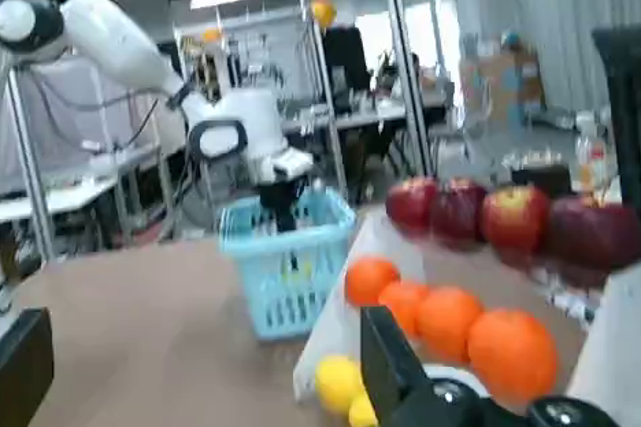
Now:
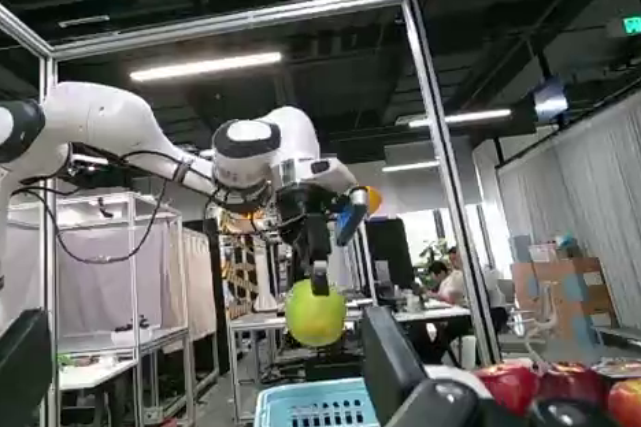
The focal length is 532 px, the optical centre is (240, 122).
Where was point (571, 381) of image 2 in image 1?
[459, 195]
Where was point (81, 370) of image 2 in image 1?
[67, 193]
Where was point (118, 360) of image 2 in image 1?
[99, 181]
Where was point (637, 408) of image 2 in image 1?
[500, 216]
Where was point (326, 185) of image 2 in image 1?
moved
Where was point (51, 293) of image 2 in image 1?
[26, 138]
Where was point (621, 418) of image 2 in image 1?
[489, 222]
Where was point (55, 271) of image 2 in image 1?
[26, 118]
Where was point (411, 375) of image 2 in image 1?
on the gripper
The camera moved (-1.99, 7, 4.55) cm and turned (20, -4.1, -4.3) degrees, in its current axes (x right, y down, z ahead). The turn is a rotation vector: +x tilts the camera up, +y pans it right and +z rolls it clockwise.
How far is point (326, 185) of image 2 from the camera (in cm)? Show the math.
In image 1: it moved, so can't triangulate
Depth ≈ 77.9 cm
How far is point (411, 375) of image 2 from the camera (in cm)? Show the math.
In image 1: it moves with the camera, so can't triangulate
Depth ≈ 10.5 cm
